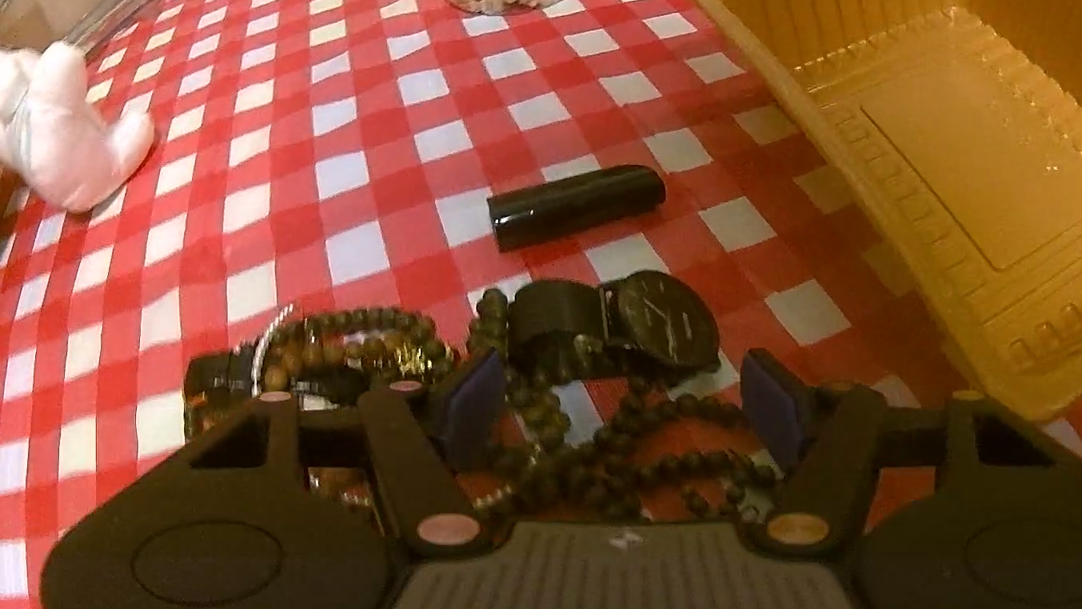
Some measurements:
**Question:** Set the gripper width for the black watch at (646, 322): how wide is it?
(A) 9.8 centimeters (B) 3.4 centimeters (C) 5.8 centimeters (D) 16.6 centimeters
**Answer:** (B)

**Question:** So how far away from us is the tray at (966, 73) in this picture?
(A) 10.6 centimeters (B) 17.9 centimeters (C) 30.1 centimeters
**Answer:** (C)

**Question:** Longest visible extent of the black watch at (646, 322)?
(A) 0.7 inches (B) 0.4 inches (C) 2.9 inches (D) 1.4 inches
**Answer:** (C)

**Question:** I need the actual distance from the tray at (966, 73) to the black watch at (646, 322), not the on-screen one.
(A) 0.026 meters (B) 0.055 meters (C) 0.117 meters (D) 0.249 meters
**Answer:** (D)

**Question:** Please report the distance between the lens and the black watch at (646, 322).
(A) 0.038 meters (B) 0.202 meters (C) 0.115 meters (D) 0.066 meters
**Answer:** (B)

